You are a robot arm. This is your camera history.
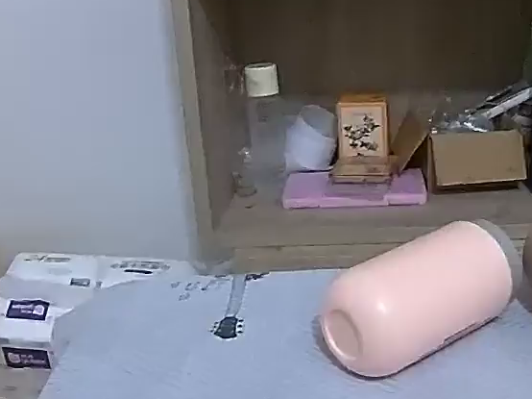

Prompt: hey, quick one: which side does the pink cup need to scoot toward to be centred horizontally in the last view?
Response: left

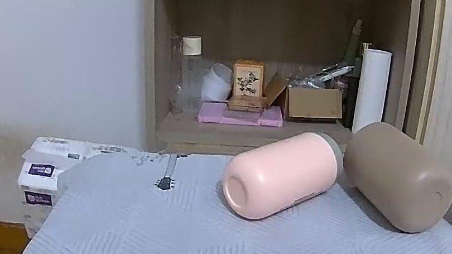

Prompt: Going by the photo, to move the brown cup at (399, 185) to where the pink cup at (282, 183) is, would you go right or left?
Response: left

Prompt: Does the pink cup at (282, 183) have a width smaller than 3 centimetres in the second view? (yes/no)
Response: no

